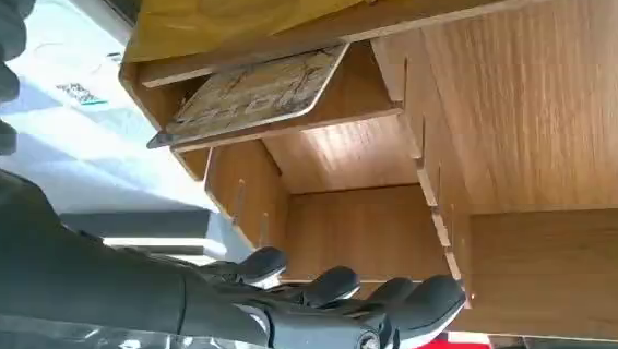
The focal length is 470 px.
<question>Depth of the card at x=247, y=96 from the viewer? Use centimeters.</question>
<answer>about 14.0 cm</answer>
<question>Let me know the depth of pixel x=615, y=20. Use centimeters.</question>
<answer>about 15.8 cm</answer>
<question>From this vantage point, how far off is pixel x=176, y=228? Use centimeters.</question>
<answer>about 330.1 cm</answer>
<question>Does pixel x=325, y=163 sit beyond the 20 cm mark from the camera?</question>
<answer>yes</answer>
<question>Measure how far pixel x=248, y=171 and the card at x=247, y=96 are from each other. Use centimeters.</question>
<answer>about 11.0 cm</answer>
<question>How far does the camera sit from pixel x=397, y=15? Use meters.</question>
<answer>about 0.133 m</answer>
